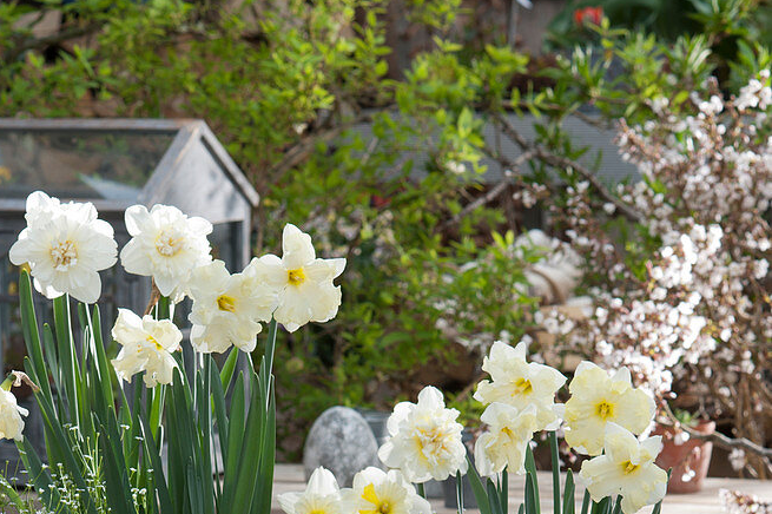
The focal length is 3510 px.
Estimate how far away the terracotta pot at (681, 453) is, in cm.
449.1
